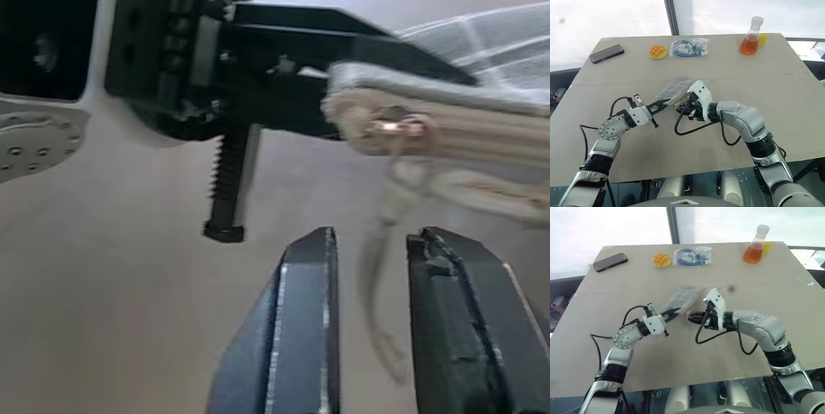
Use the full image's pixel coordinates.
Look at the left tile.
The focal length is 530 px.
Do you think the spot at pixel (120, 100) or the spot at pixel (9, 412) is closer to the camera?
the spot at pixel (120, 100)

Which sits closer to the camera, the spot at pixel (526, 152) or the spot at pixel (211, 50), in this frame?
the spot at pixel (526, 152)

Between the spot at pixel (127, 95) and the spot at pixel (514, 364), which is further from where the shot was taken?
the spot at pixel (127, 95)

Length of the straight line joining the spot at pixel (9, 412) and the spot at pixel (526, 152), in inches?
9 inches

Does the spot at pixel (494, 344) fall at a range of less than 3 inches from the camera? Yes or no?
yes

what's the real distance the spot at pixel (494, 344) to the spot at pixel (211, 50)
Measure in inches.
5 inches

